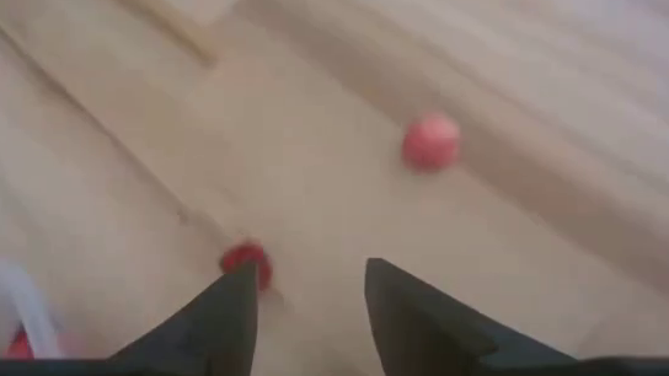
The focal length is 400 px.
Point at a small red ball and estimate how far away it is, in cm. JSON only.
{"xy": [432, 143], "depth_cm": 19.7}
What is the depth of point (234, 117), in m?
0.24
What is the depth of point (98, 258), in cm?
22.0
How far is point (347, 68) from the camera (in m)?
0.24
